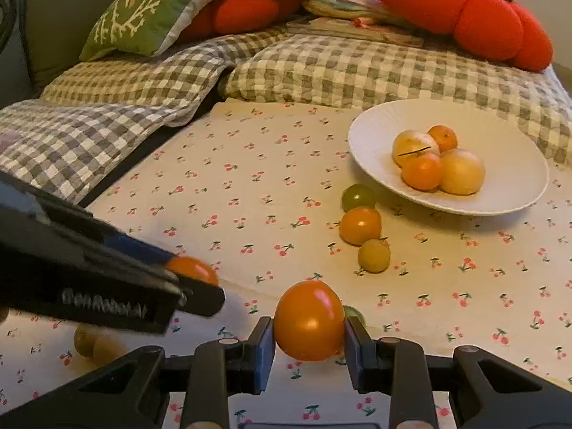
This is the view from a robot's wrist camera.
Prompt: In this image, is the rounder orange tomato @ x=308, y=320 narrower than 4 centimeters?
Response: yep

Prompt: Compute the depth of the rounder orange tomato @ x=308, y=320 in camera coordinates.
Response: 13.2 centimeters

